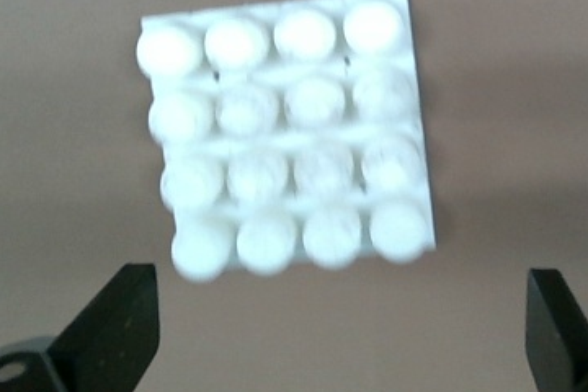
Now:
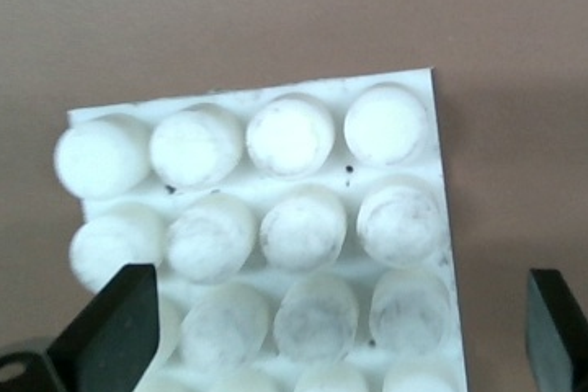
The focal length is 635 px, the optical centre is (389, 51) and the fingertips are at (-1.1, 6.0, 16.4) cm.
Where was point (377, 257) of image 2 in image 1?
[368, 120]
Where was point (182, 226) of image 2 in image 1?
[228, 99]
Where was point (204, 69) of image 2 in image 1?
out of view
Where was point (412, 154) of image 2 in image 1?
[393, 48]
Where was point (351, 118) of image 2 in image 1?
[349, 21]
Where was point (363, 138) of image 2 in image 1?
[357, 35]
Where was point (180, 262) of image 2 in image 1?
[227, 124]
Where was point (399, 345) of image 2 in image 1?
[383, 183]
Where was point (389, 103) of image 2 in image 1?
[376, 11]
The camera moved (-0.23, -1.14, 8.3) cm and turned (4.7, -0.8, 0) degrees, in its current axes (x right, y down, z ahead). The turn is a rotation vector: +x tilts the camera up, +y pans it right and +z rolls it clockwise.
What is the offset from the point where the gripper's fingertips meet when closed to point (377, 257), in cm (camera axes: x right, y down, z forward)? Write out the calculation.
Match in image 1: (368, 120)
Lens distortion: small
Without the rotation = (368, 120) rotated by (-4.7, 0.8, 0) degrees = (377, 173)
Parallax in y = 173 - 257 = -84 px
Pixels from centre = 173 - 51 = 122 px
Depth = (focal length * move down - pixels from centre * move ahead) / parallax = (635 * (-1.14) - 122 * 8.3) / (-84) = (-723.9 - 1012.6) / (-84) = -1736.5 / (-84) = 20.7 cm
Right of the camera = (x - centre x) * depth / focal length = (377 - 389) * 20.7 / 635 = -0.4 cm
Down from the camera = (y - centre y) * depth / focal length = (257 - 51) * 20.7 / 635 = 6.7 cm
From the fingertips = (right, down, depth) - fingertips = (-0.4, 6.7, 20.7) - (-1.1, 6.0, 16.4) = (0.7, 0.7, 4.3) cm
If I closed now, would that point be between the fingertips? no
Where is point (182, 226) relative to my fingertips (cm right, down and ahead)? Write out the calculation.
Match in image 1: (228, 99)
Lens distortion: small
Without the rotation = (228, 99) rotated by (-4.7, 0.8, 0) degrees = (236, 152)
Parallax in y = 152 - 226 = -74 px
Pixels from centre = 152 - 51 = 101 px
Depth = (focal length * move down - pixels from centre * move ahead) / parallax = (635 * (-1.14) - 101 * 8.3) / (-74) = (-723.9 - 838.3) / (-74) = -1562.2 / (-74) = 21.1 cm
Right of the camera = (x - centre x) * depth / focal length = (182 - 389) * 21.1 / 635 = -6.9 cm
Down from the camera = (y - centre y) * depth / focal length = (226 - 51) * 21.1 / 635 = 5.8 cm
From the fingertips = (right, down, depth) - fingertips = (-6.9, 5.8, 21.1) - (-1.1, 6.0, 16.4) = (-5.8, -0.2, 4.7) cm
If I closed now, would that point be between the fingertips? no
